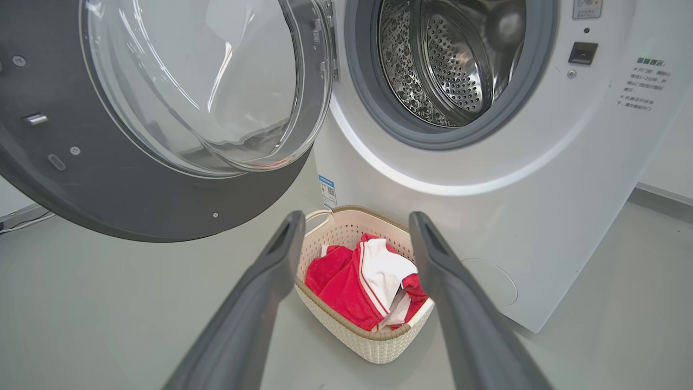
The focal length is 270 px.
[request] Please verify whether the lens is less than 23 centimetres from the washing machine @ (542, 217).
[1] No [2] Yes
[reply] 1
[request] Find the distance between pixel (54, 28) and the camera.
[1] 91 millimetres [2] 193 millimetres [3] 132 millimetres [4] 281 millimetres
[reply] 2
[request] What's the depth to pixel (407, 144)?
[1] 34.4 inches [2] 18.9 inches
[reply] 2
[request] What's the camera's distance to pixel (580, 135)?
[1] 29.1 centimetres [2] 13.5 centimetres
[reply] 1
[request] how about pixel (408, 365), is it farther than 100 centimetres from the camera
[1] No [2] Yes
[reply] 1
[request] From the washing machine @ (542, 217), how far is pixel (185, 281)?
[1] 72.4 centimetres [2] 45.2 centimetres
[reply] 1
